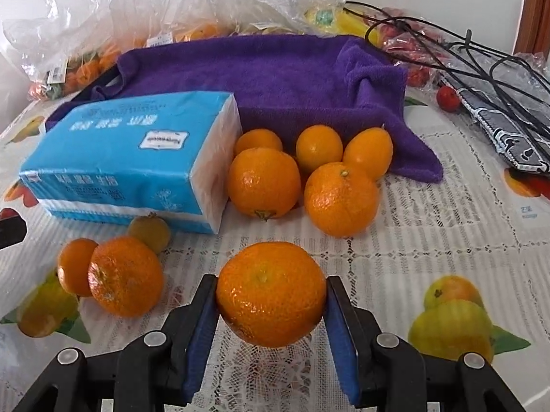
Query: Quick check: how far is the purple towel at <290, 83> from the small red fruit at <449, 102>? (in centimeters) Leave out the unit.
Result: 17.3
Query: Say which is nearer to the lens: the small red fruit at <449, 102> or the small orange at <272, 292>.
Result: small orange
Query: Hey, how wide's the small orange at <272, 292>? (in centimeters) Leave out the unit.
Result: 3.9
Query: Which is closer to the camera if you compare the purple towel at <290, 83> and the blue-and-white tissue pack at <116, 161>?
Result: blue-and-white tissue pack
